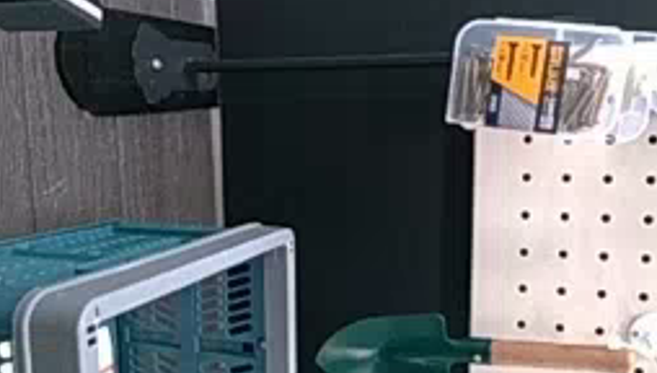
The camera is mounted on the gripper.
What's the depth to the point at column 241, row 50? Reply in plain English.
The point at column 241, row 50 is at a depth of 58.1 centimetres.
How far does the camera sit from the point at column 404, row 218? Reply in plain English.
The z-distance from the camera to the point at column 404, row 218 is 51.9 centimetres.
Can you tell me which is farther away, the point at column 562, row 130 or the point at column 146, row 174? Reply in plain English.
Between the point at column 562, row 130 and the point at column 146, row 174, the greater distance from the camera belongs to the point at column 146, row 174.
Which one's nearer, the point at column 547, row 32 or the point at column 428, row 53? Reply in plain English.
Of the point at column 428, row 53 and the point at column 547, row 32, the one nearer the lens is the point at column 547, row 32.
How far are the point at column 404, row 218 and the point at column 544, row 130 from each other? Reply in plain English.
The distance separating the point at column 404, row 218 and the point at column 544, row 130 is roughly 20.4 centimetres.
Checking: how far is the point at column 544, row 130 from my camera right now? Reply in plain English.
Measured from the camera, the point at column 544, row 130 is 33.5 centimetres away.
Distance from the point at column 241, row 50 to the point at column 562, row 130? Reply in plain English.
The point at column 241, row 50 lies at a distance from the point at column 562, row 130 of about 35.3 centimetres.
